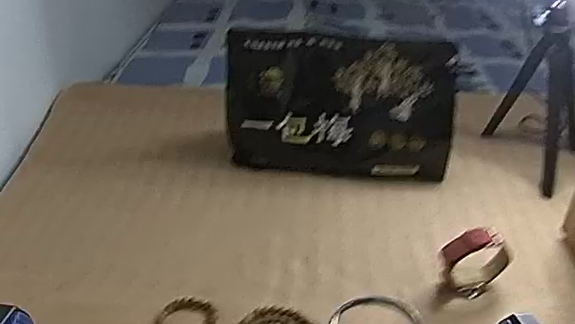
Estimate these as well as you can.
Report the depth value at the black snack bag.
22 in.
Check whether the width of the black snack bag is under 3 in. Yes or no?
No.
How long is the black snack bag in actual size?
9 in.
